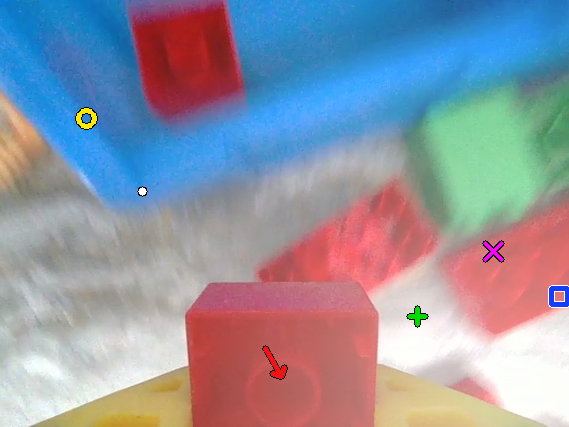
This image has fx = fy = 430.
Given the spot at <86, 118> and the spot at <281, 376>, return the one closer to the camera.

the spot at <281, 376>

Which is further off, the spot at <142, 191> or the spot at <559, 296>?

the spot at <559, 296>

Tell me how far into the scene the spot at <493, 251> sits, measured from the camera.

0.16 meters

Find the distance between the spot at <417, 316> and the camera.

0.17 meters

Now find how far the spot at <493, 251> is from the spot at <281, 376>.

0.12 meters

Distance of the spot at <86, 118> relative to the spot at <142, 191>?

0.03 meters

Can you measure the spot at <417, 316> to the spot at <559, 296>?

0.05 meters

